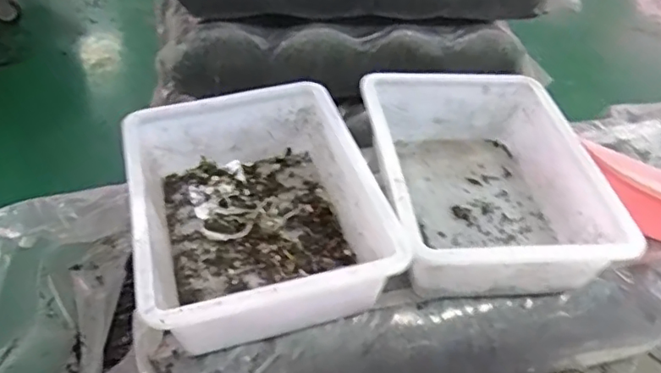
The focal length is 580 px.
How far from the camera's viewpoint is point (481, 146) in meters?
0.95

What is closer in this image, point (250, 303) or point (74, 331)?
point (250, 303)

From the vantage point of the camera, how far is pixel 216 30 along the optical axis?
1.23 m

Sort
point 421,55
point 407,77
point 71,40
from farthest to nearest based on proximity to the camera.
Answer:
point 71,40
point 421,55
point 407,77

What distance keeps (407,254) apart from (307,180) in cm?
28.6

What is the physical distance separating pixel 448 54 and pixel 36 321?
1.07 m

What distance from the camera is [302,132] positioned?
2.901ft

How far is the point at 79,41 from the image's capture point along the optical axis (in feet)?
8.72

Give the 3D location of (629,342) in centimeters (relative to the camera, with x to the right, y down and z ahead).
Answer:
(42.6, 22.2, 82.2)

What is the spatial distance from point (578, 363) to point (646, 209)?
0.24 m

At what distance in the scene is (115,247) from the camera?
1222mm

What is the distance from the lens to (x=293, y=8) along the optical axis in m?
1.33

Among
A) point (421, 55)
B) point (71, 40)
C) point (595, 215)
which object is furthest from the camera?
point (71, 40)

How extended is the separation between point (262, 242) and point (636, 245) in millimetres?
449

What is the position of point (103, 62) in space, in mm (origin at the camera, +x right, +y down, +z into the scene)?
(-965, -528, 2483)

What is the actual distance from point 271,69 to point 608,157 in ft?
2.35

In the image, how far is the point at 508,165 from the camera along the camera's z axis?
0.91 meters

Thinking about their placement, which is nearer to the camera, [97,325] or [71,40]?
[97,325]

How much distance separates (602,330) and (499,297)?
18.2cm

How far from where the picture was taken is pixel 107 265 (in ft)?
4.00

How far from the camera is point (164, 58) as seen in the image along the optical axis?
1.29 m

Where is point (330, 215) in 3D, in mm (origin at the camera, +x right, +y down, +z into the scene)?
(0, 40, 793)
